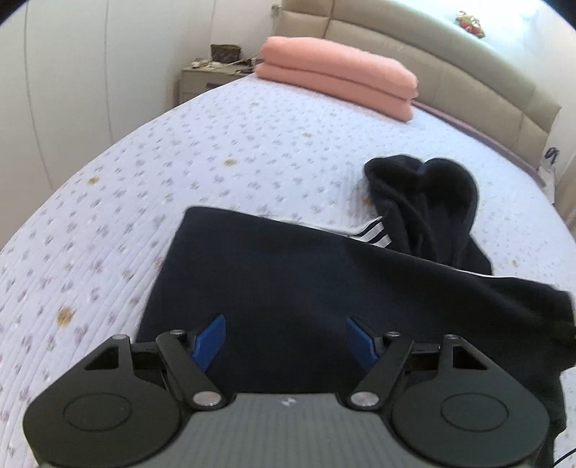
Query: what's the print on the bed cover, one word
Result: floral
Query: From this vantage point, how far off is the spot at pixel <151, 155>?
Result: The depth is 387 mm.
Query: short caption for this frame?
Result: Dark garment laid on a bed
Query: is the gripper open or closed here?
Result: The gripper is open.
Query: What's the camera's distance to the bed at pixel <179, 152>?
Result: I'd say 404 mm.
Query: Between the beige headboard at pixel <431, 61> and the nightstand at pixel <205, 77>, what's closest to the camera?
Result: Closer: the beige headboard
Query: How far away from the viewer does the spot at pixel <121, 293> sit?
Result: It's 217 mm away.
